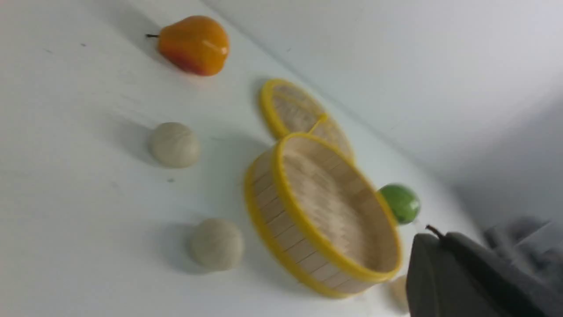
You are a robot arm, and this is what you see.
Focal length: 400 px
Input: Which has the larger depth value, the basket seen at x=277, y=225 or the surface at x=460, y=183?
Output: the surface at x=460, y=183
Input: How far back from the lens is the surface at x=488, y=134?
Output: around 45.0 in
Input: Between the surface at x=236, y=149 and the surface at x=436, y=71, which is further from where the shot was taken?
Output: the surface at x=436, y=71
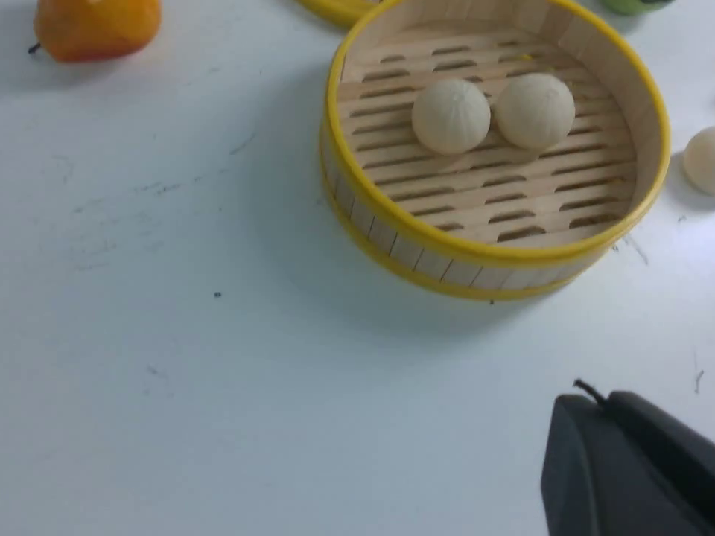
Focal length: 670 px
Input: How far back from the lens is the basket seen at x=420, y=261?
Output: around 16.3 in
Input: Between the surface at x=369, y=341 and the surface at x=664, y=215, which is further from where the shot was taken?
Output: the surface at x=664, y=215
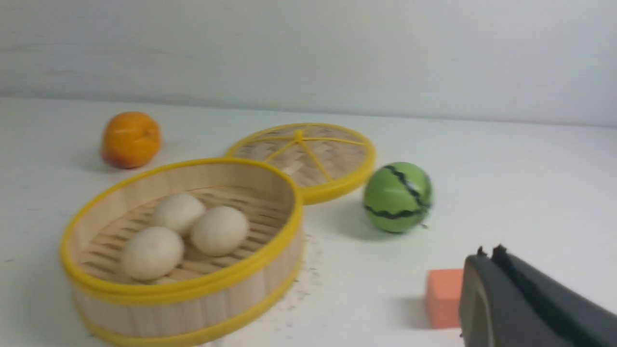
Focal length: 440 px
Input: How far back from the lens is the basket seen at x=193, y=284?
Output: around 13.0 in
Input: Between the surface at x=192, y=268 and the surface at x=183, y=118, which is further from where the shot was taken?
Output: the surface at x=183, y=118
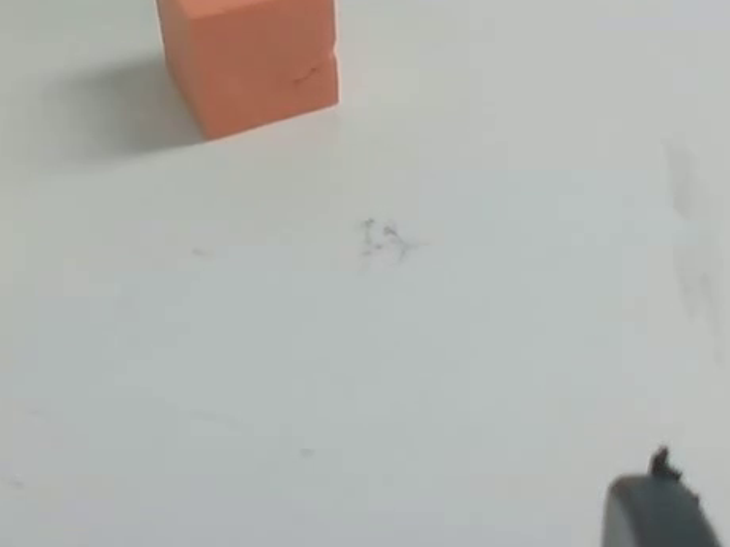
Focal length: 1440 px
Input: How far back from the lens is the surface at x=424, y=425?
Output: around 10.6 in
Input: Between the surface at x=330, y=286 and the surface at x=584, y=530, which is further from where the shot was taken?
Output: the surface at x=330, y=286
